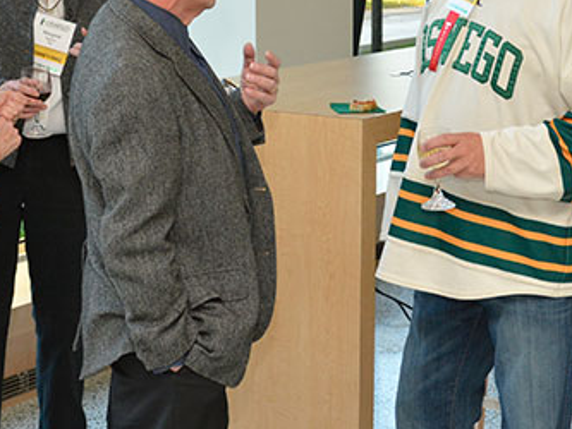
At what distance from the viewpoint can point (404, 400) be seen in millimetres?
2888

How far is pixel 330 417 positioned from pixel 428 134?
3.06 feet

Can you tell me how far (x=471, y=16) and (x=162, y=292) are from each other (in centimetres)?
93

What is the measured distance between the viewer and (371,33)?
695 centimetres

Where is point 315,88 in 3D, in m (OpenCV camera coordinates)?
(0.08, -0.34, 3.63)

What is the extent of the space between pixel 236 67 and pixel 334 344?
2.29 m

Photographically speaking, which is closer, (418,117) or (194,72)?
(194,72)

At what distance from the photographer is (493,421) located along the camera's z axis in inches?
166

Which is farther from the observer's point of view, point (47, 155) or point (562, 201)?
point (47, 155)

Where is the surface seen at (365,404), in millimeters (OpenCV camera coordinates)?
(193, 461, 3283)

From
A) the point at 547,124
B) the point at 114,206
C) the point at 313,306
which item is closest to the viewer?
the point at 114,206

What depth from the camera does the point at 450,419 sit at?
288cm

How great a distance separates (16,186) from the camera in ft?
11.2

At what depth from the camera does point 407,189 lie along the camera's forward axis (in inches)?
108

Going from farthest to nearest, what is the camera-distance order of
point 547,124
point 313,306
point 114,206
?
point 313,306 → point 547,124 → point 114,206

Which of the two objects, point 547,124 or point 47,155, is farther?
point 47,155

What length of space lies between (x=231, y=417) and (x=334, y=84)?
3.10ft

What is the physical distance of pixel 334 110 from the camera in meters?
3.22

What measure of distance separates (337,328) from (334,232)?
0.78 ft

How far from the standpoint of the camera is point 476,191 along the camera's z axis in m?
2.63

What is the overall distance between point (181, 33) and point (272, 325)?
4.35 ft

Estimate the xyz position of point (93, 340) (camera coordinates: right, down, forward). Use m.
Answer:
(-0.31, 0.20, 2.18)

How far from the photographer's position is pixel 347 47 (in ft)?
18.5
